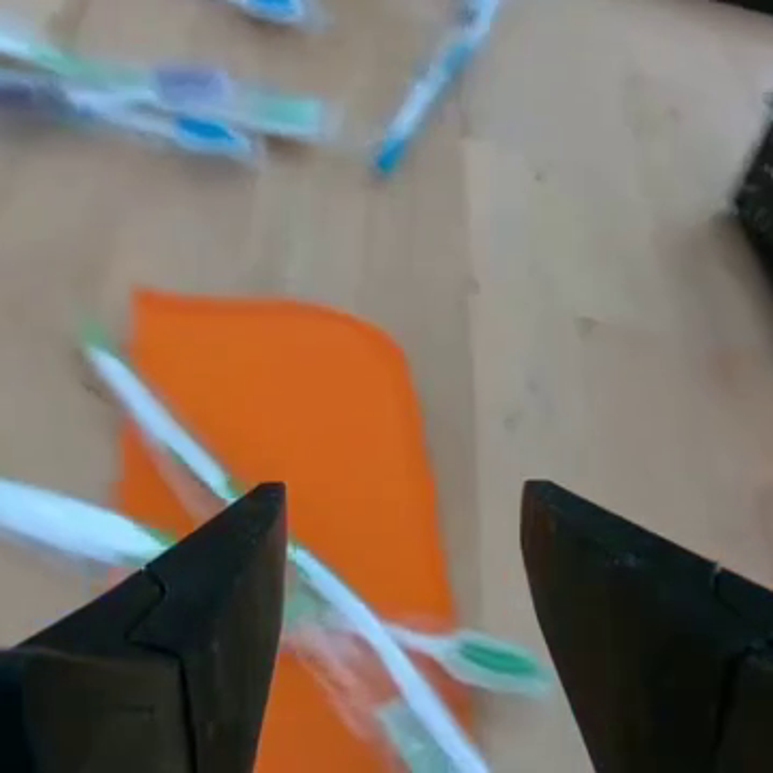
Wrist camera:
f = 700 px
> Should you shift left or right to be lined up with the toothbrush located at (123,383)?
left
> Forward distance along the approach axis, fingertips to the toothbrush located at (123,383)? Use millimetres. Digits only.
118
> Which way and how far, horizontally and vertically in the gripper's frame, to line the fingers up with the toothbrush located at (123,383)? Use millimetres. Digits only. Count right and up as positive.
[-80, -22]
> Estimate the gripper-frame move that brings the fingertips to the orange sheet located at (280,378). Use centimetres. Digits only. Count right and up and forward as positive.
[-2.9, -2.5, 13.0]
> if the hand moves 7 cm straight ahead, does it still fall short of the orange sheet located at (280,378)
Yes.
